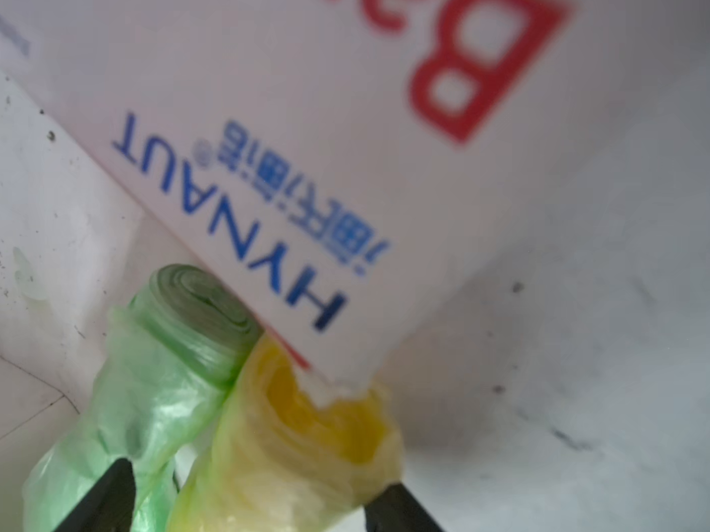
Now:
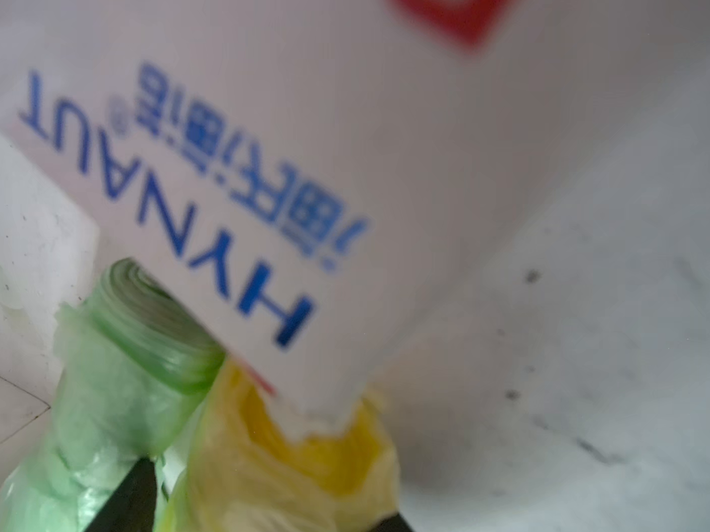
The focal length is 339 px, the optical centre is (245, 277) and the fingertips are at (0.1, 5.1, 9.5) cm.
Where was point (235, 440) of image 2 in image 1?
[262, 419]
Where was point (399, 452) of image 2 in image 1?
[403, 434]
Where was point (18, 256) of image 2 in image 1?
[47, 250]
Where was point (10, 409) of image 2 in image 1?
[26, 395]
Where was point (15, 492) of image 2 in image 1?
[50, 472]
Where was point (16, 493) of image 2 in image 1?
[52, 473]
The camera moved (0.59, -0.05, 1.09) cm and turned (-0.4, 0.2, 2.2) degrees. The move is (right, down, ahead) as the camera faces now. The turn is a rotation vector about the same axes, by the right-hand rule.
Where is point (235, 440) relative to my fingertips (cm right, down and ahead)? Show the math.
Match in image 1: (262, 419)
Lens distortion: small
Without the rotation = (262, 419) rotated by (0.4, -0.2, -2.2) degrees = (266, 415)
Parallax in x = 266 - 235 = 31 px
Pixels from centre = 266 - 245 = 21 px
Depth = (focal length * move right - pixels from centre * move ahead) / parallax = (339 * 0.59 - 21 * 1.09) / 31 = (200.01 - 22.89) / 31 = 177.12 / 31 = 5.7 cm
Right of the camera = (x - centre x) * depth / focal length = (235 - 245) * 5.7 / 339 = -0.2 cm
Down from the camera = (y - centre y) * depth / focal length = (440 - 277) * 5.7 / 339 = 2.7 cm
Offset = (right, down, depth) - fingertips = (-0.2, 2.7, 5.7) - (0.1, 5.1, 9.5) = (-0.3, -2.4, -3.8) cm
Would the fingertips close on that exact spot? no
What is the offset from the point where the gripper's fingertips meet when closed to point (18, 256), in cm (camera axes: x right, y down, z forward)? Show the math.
Match in image 1: (47, 250)
Lens distortion: small
Without the rotation = (47, 250) rotated by (0.4, -0.2, -2.2) degrees = (44, 255)
Parallax in x = 44 - 18 = 26 px
Pixels from centre = 44 - 245 = -201 px
Depth = (focal length * move right - pixels from centre * move ahead) / parallax = (339 * 0.59 - (-201) * 1.09) / 26 = (200.01 - (-219.09)) / 26 = 419.1 / 26 = 16.1 cm
Right of the camera = (x - centre x) * depth / focal length = (18 - 245) * 16.1 / 339 = -10.8 cm
Down from the camera = (y - centre y) * depth / focal length = (256 - 277) * 16.1 / 339 = -1.0 cm
Offset = (right, down, depth) - fingertips = (-10.8, -1.0, 16.1) - (0.1, 5.1, 9.5) = (-10.9, -6.1, 6.6) cm
Would the fingertips close on that exact spot? no
